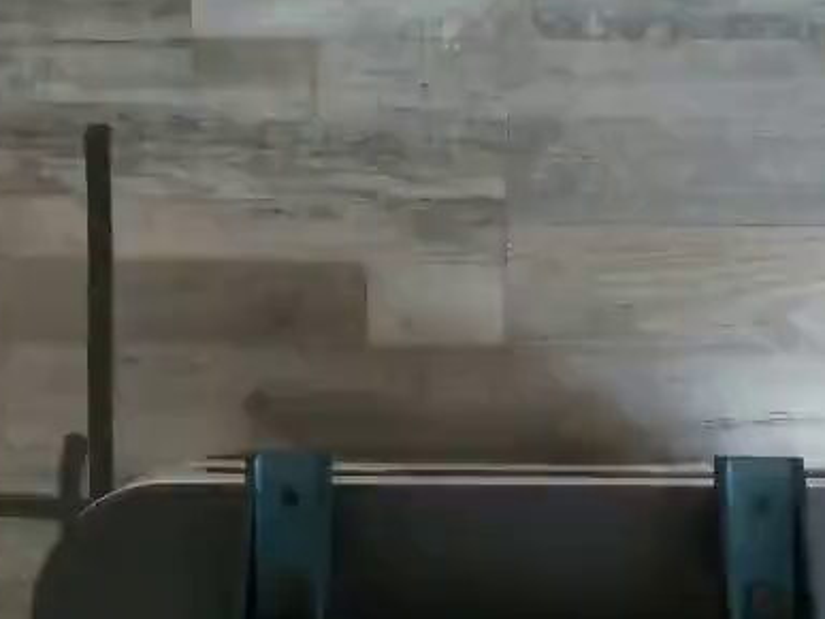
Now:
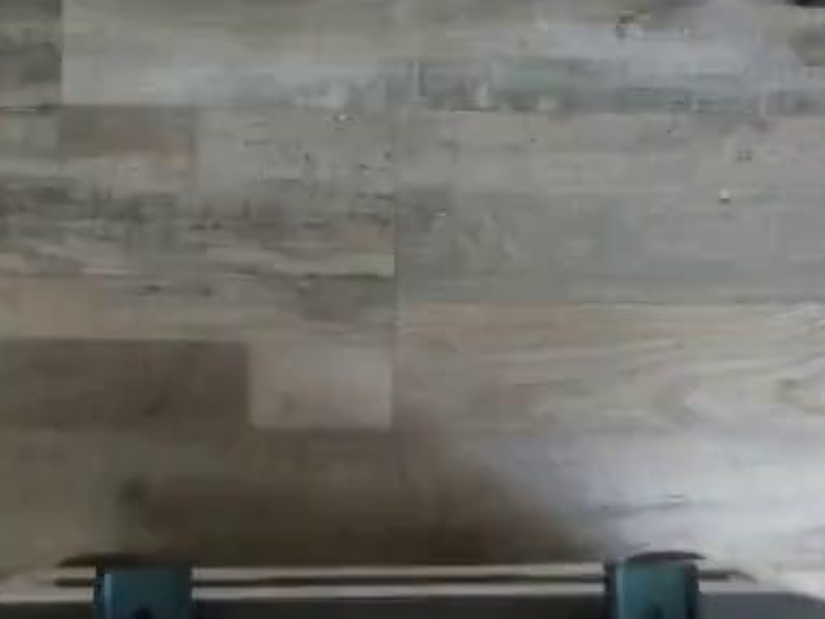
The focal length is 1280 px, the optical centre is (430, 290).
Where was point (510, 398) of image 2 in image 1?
[617, 317]
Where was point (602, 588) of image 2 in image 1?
[711, 481]
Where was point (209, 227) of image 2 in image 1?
[330, 153]
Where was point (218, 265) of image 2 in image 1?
[339, 189]
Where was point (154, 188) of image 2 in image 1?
[278, 116]
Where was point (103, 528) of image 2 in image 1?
[236, 434]
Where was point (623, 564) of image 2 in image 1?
[732, 459]
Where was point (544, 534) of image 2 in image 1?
[650, 446]
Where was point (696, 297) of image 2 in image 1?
[802, 220]
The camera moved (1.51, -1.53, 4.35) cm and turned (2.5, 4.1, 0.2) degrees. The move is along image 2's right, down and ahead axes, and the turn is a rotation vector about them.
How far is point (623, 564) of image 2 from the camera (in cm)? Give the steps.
In image 1: (732, 459)
Lens distortion: small
Corrected for the turn = (732, 459) rotated by (-2.5, -4.1, -0.2) degrees = (639, 513)
Disparity in y = 513 − 564 = -51 px
Pixels from centre = 513 − 290 = 223 px
Depth = (focal length × move down − pixels from centre × move ahead) / disparity = (1280 × (-1.53) − 223 × 4.35) / (-51) = (-1958.4 − 970.05) / (-51) = -2928.45 / (-51) = 57.4 cm
